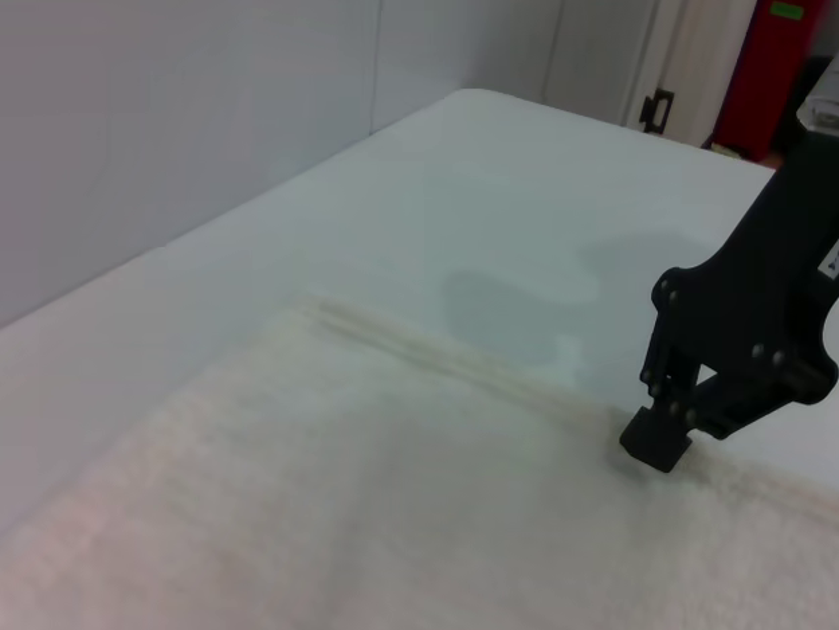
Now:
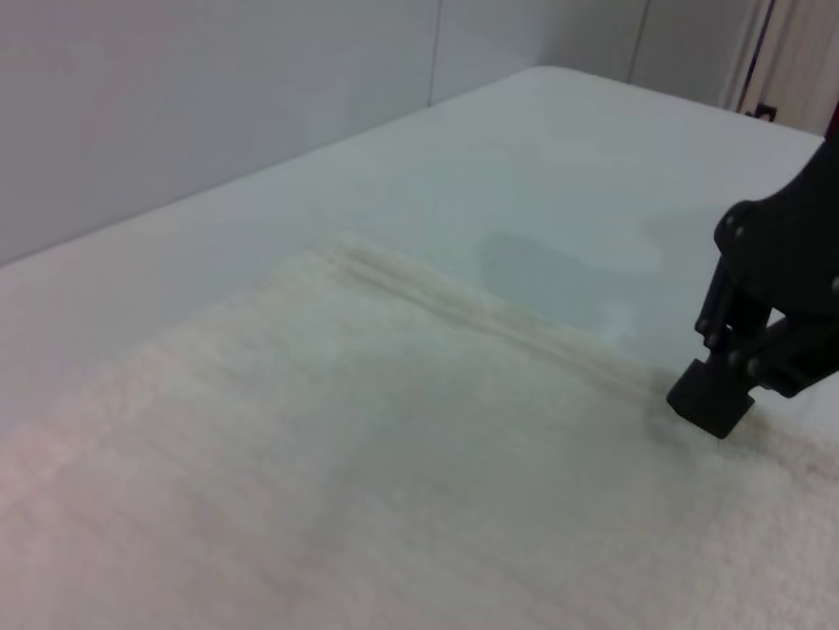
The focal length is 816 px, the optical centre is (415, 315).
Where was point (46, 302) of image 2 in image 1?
[46, 372]
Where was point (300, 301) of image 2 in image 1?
[282, 356]
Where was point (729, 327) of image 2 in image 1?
[668, 376]
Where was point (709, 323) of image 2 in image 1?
[651, 374]
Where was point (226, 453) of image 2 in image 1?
[241, 512]
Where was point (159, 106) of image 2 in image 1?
[132, 172]
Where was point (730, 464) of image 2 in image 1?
[669, 488]
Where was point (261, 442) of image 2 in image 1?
[270, 499]
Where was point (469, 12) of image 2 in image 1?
[404, 51]
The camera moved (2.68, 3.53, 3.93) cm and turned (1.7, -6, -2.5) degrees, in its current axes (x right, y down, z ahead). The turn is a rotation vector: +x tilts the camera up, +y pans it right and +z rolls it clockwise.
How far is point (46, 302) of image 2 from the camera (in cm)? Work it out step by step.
Match in image 1: (46, 372)
Lens distortion: small
Corrected for the turn = (46, 372) rotated by (-1.7, 6, 2.5) degrees = (141, 380)
Shift in x = 141 - 46 = 95 px
Pixels from centre = 141 - 415 = -274 px
Depth = (focal length * move right - pixels from centre * move ahead) / shift = (816 * 2.68 - (-274) * 3.93) / 95 = (2186.88 - (-1076.82)) / 95 = 3263.7 / 95 = 34.4 cm
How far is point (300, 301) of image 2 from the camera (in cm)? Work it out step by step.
Match in image 1: (282, 356)
Lens distortion: small
Corrected for the turn = (282, 356) rotated by (-1.7, 6, 2.5) degrees = (366, 376)
Shift in y = 376 - 301 = 75 px
Pixels from centre = 376 - 315 = 61 px
Depth = (focal length * move down - pixels from centre * move ahead) / shift = (816 * 3.53 - 61 * 3.93) / 75 = (2880.48 - 239.73) / 75 = 2640.75 / 75 = 35.2 cm
